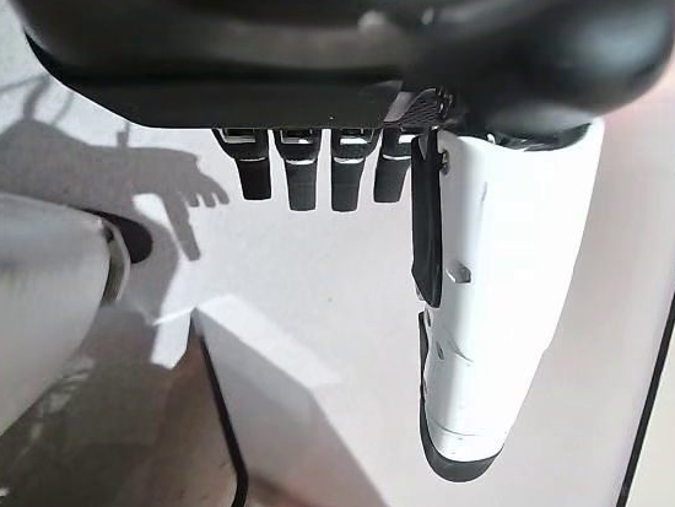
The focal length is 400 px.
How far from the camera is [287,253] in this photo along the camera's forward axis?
0.672 m

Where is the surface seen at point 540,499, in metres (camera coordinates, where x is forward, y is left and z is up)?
(1.201, -0.590, -0.713)

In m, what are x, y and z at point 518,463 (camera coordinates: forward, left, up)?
(1.122, -0.493, -0.571)

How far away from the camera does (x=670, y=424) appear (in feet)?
4.284

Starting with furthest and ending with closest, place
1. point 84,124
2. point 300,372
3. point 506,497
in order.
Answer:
point 506,497 → point 300,372 → point 84,124

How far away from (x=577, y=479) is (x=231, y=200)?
143.1 centimetres

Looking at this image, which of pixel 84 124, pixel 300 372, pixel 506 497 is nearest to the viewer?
pixel 84 124

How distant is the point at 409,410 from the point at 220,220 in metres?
0.572

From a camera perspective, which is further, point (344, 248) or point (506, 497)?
point (506, 497)

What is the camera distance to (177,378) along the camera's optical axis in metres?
0.572

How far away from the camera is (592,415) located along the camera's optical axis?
1340mm

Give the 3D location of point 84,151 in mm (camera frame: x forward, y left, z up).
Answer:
(486, 320, 129)

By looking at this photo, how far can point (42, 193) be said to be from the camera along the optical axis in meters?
0.466

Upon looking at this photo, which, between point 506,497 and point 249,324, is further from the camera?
point 506,497

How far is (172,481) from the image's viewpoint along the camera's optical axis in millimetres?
571

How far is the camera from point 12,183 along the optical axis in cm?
44.9

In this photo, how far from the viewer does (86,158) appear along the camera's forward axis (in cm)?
48.9

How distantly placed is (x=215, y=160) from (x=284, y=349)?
0.329m

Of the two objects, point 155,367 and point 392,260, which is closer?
point 155,367

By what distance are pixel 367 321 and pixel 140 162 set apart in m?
0.489

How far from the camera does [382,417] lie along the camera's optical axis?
82.0cm

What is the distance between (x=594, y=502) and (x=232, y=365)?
145.3 cm

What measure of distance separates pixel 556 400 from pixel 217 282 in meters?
1.092
